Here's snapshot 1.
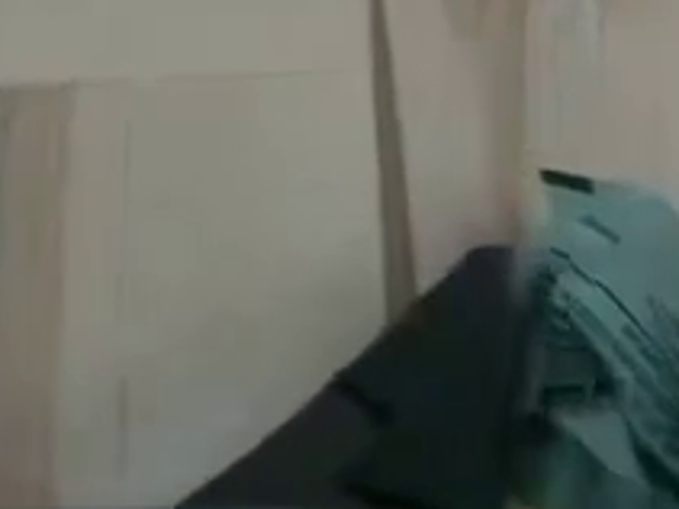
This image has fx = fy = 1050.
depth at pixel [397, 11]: 118 mm
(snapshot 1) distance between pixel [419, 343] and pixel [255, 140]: 41 mm
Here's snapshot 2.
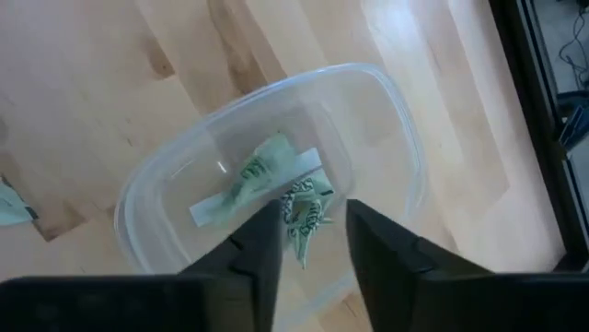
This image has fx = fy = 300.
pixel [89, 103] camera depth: 138 mm
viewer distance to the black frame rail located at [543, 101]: 270 mm
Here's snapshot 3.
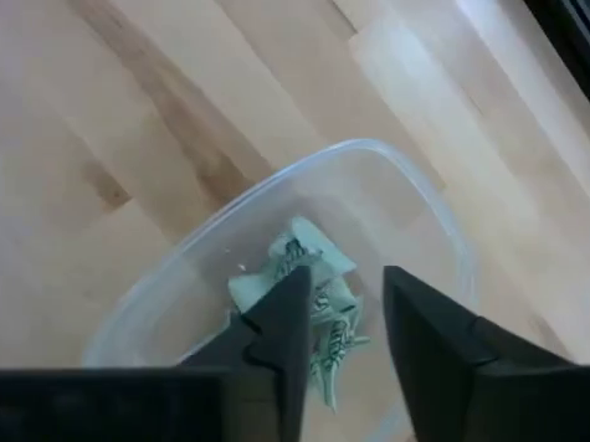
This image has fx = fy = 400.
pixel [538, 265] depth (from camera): 234 mm
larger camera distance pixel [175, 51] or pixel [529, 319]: pixel [529, 319]
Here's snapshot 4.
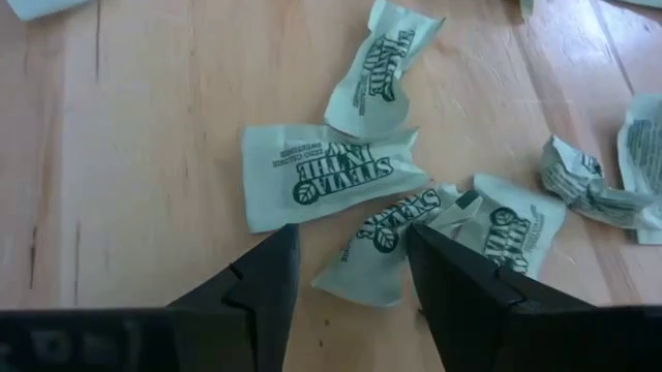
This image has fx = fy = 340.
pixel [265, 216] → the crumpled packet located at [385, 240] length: 39 mm
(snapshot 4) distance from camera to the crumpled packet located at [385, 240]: 108 mm
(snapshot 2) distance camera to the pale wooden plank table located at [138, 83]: 146 mm
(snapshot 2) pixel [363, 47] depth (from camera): 204 mm
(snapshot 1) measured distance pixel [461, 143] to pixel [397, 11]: 17 mm
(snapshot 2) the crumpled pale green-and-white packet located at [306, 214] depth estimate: 166 mm
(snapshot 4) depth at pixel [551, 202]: 119 mm
